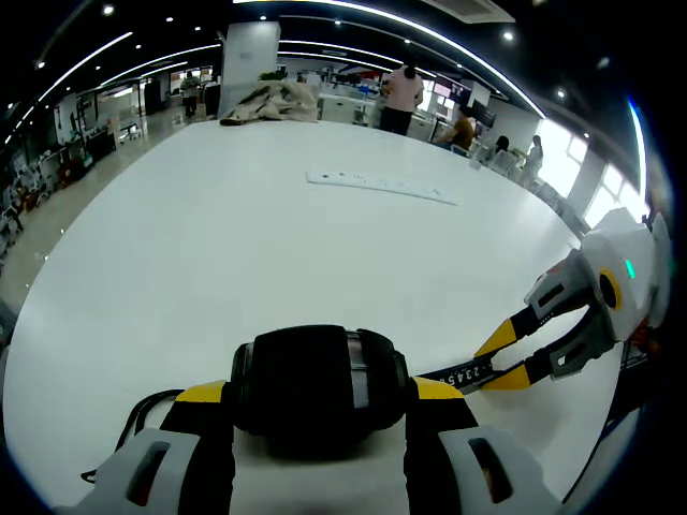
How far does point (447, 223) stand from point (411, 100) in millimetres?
2689

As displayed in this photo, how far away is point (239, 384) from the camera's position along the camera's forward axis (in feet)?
0.252

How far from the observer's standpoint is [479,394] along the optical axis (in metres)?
0.148

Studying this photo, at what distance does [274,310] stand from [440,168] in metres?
0.640

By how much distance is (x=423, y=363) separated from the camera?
6.55 inches

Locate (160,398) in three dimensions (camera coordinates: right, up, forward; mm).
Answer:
(-119, -89, 109)

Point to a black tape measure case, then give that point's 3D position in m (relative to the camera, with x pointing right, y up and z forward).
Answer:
[319,374], at (-0.003, -0.033, 0.068)

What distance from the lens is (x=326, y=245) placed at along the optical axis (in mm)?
244

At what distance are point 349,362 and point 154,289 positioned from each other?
0.651 feet

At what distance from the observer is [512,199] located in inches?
24.55

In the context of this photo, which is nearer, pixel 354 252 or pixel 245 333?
pixel 245 333

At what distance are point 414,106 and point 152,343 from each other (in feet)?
10.080

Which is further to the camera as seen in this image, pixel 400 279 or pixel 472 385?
pixel 400 279

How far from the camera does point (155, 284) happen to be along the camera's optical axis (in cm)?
17.2

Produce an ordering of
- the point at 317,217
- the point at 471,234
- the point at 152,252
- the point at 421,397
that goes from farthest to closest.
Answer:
the point at 471,234, the point at 317,217, the point at 152,252, the point at 421,397

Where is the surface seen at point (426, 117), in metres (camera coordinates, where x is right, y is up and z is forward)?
(1.416, 2.254, 2.537)

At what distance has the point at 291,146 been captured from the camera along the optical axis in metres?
0.463

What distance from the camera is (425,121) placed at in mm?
2485
